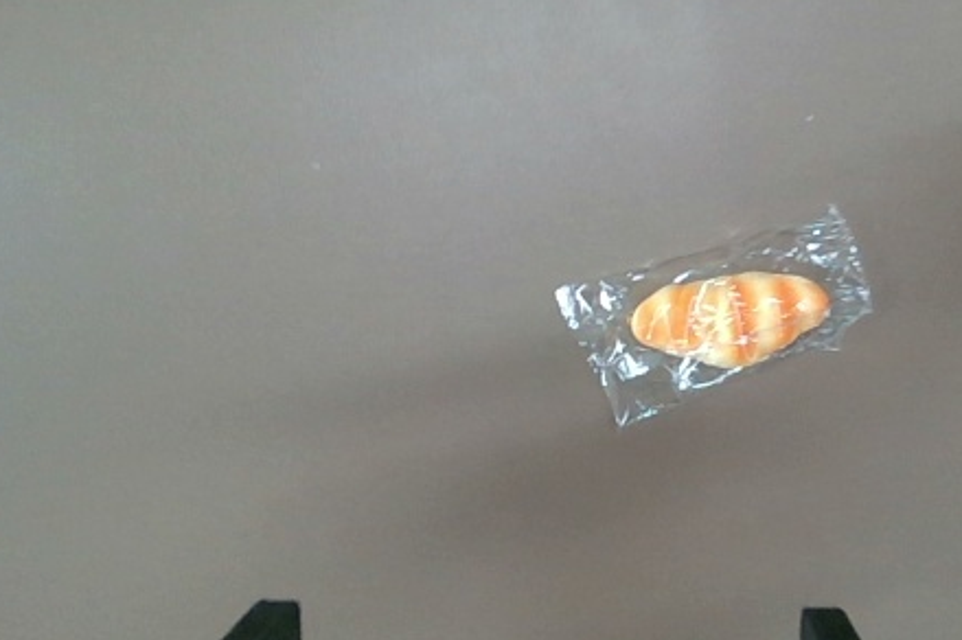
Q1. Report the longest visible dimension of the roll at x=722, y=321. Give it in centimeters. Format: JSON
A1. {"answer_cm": 13.6}

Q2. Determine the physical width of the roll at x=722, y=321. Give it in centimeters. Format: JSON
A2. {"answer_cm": 6.6}

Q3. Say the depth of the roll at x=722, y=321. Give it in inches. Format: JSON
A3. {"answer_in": 22.9}

